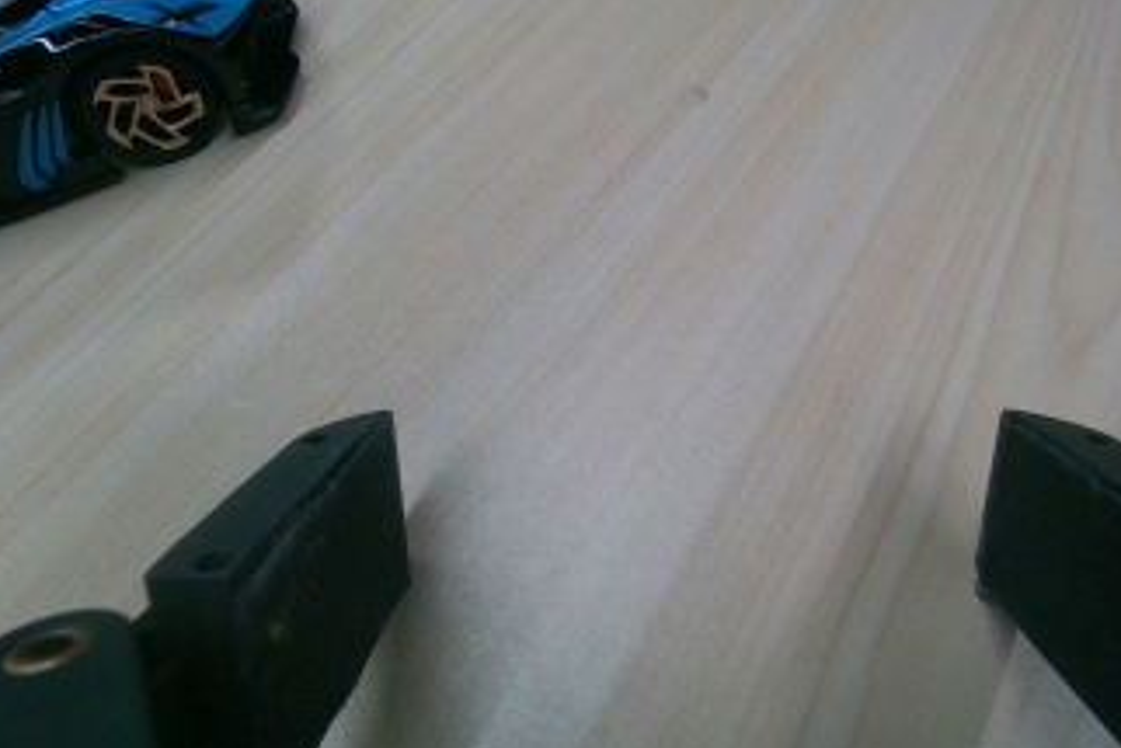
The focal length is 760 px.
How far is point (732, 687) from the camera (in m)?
0.093
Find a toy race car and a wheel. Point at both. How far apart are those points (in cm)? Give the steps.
Toy race car: pixel (50, 85), depth ≈ 11.8 cm
Wheel: pixel (140, 92), depth ≈ 12.6 cm
Gap in the image plane ≈ 1.0 cm
Depth gap = 12.6 - 11.8 = 0.8 cm
Straight-line distance = sqrt(gap in the image plane^2 + depth gap^2) = sqrt(1.0^2 + 0.8^2) = 1.3 cm
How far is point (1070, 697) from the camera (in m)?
0.092
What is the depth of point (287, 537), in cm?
6.6
